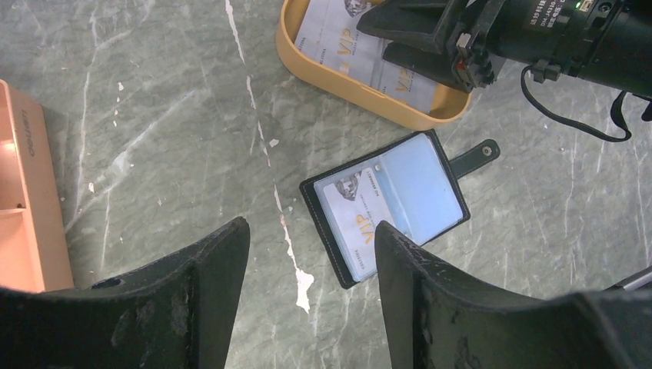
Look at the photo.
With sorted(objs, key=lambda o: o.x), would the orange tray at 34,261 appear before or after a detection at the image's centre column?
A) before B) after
A) before

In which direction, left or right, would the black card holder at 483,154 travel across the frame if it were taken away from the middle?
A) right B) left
A) right

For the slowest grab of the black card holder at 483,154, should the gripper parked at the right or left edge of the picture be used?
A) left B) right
A) left

